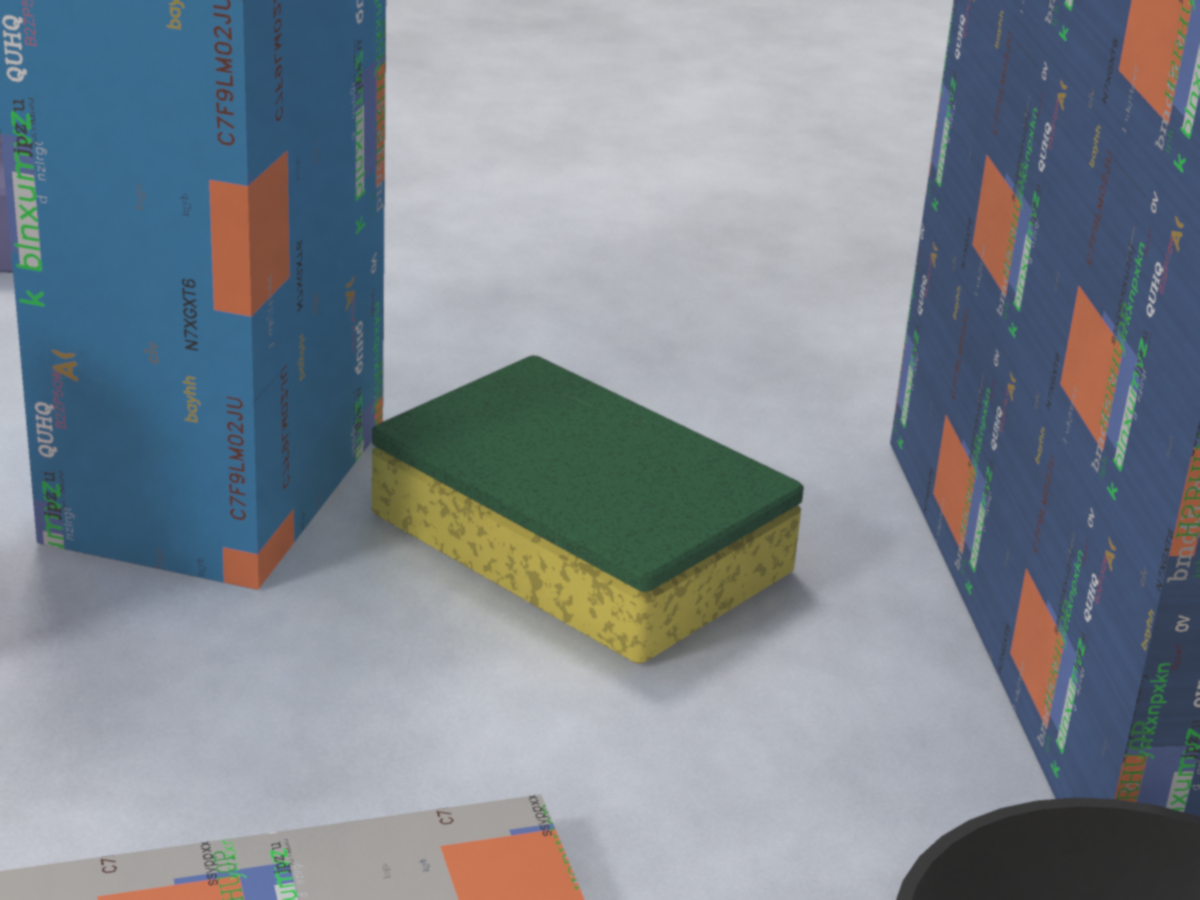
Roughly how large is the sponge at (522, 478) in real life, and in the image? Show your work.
Actual size ≈ 11.2 cm
Endpoints: (394, 416), (757, 591)
Size in pixels = √((757 − 394)² + (591 − 416)²) = 403 px
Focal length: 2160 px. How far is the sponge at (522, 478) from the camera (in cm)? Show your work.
Depth = focal length × actual size / size in pixels = 2160 × 11.2 / 403 = 60.0 cm
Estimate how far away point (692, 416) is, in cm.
67.1
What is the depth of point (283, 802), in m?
0.501
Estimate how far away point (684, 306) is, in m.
0.738
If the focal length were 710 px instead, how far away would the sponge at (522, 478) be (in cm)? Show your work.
Depth = focal length × actual size / size in pixels = 710 × 11.2 / 403 = 19.7 cm
